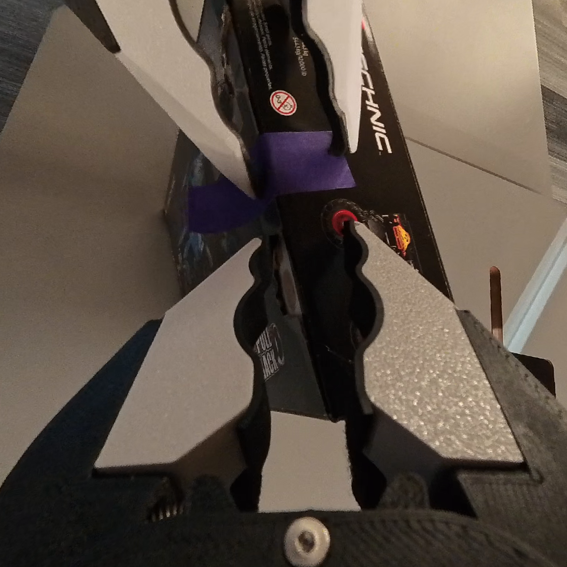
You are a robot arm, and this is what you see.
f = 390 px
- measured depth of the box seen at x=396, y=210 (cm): 16
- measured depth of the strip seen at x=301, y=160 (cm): 15
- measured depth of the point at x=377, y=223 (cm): 15
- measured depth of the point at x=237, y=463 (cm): 7
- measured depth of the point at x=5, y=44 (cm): 113
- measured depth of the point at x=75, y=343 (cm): 35
